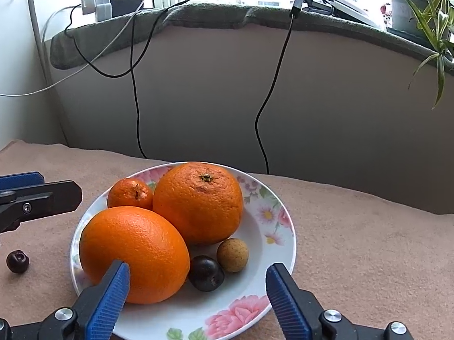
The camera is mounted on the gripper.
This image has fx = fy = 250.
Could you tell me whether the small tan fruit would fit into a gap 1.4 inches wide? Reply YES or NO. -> YES
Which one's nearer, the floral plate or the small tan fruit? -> the floral plate
